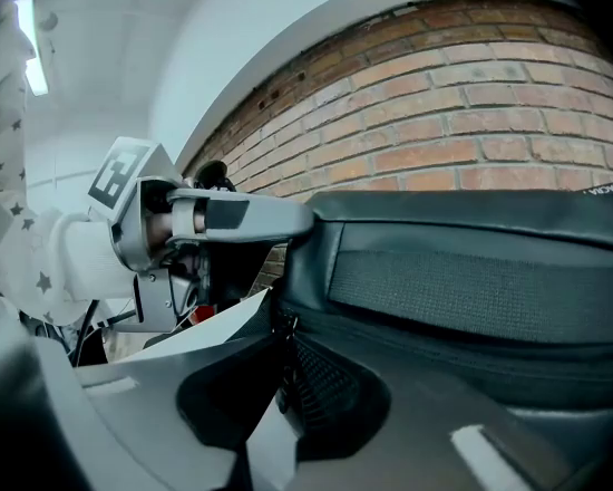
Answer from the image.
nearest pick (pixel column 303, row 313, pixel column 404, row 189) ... pixel column 303, row 313
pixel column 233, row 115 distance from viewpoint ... 61.3 centimetres
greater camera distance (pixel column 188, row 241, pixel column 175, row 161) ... pixel column 175, row 161
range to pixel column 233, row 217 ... 10.4 centimetres
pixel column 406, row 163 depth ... 32.6 centimetres
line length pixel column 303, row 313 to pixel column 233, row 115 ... 87.3 centimetres
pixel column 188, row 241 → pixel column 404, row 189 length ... 40.6 centimetres
